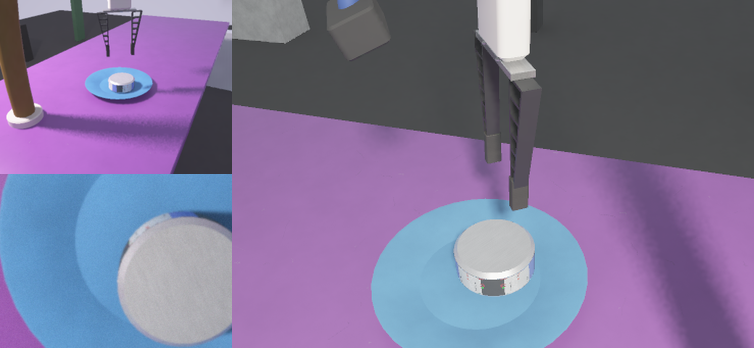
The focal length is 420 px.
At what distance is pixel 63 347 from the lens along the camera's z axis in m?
0.293

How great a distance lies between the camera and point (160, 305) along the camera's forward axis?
10.21 inches

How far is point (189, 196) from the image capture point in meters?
0.278

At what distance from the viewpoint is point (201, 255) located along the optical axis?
251mm

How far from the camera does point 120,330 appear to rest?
0.299 metres

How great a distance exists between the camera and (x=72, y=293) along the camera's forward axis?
0.957 ft
